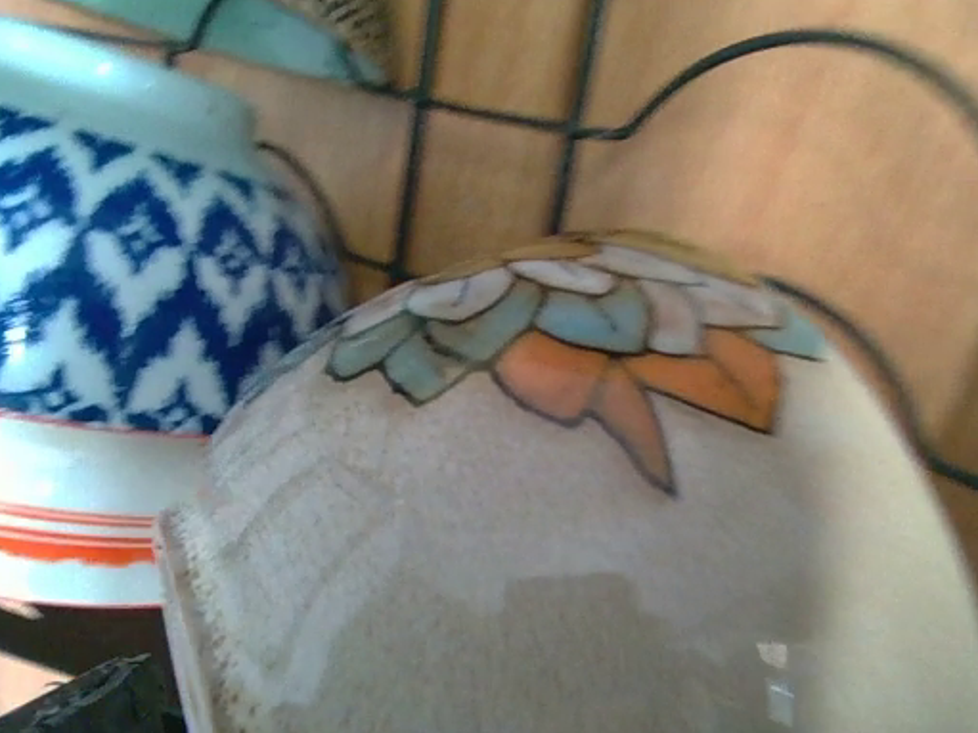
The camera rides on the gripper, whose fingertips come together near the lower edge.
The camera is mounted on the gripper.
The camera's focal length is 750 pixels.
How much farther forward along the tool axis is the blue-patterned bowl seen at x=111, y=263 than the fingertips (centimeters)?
4.1
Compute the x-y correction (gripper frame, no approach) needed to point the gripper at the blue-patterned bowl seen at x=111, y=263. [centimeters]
6.2 left, 4.7 up
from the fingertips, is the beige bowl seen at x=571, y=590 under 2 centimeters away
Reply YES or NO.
NO.
